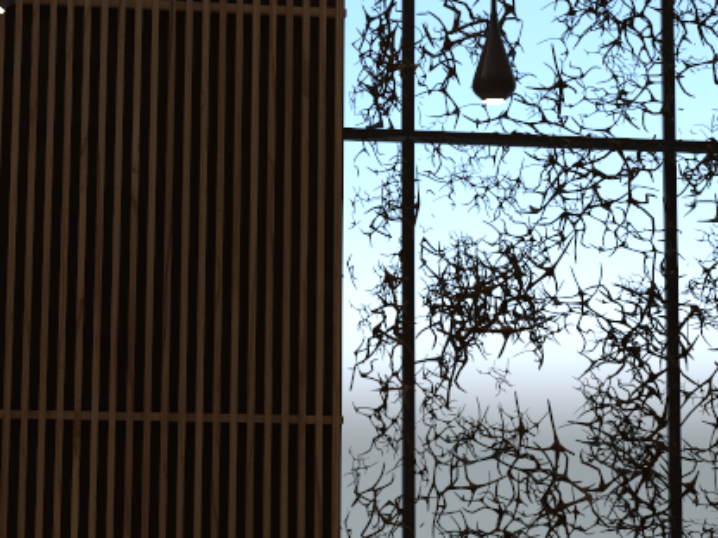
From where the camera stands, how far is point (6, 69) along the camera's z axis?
6.98m

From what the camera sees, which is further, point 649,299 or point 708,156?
point 708,156

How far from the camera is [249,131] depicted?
716cm

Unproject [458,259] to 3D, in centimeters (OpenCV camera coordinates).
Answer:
(48, -4, 745)

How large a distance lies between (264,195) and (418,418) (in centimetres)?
137

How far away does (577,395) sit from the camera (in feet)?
25.4

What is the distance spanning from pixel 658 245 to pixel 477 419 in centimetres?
130

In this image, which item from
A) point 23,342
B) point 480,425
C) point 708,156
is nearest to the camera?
point 23,342

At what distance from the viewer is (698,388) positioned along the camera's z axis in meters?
7.84

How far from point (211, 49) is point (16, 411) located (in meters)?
1.92

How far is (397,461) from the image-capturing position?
7.52 m

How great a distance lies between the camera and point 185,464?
692cm

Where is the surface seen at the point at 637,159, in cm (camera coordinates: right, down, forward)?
(134, -53, 752)

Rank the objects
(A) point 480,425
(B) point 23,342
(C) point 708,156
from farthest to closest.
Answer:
(C) point 708,156 → (A) point 480,425 → (B) point 23,342

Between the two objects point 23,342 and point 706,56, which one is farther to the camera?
point 706,56

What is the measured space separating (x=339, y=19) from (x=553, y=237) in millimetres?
1575

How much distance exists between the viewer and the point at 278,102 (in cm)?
720

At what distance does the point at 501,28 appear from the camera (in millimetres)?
7378

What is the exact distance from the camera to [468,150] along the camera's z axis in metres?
7.78

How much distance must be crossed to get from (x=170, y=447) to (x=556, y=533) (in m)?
2.02

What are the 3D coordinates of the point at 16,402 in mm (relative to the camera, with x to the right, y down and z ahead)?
(-1547, 605, 6812)

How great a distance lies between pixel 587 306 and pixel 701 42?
1517mm
